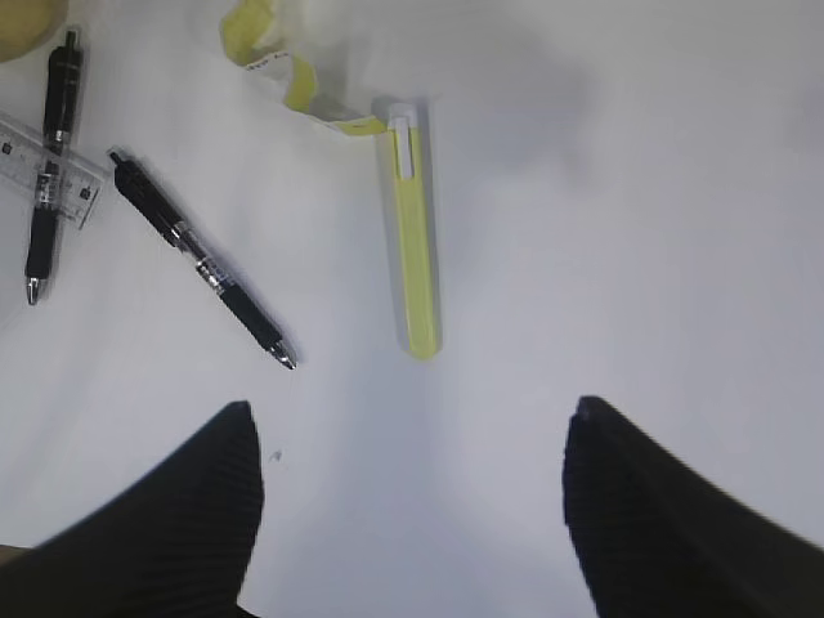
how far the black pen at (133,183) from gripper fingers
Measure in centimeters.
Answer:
26.8 centimeters
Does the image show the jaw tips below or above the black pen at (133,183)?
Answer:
below
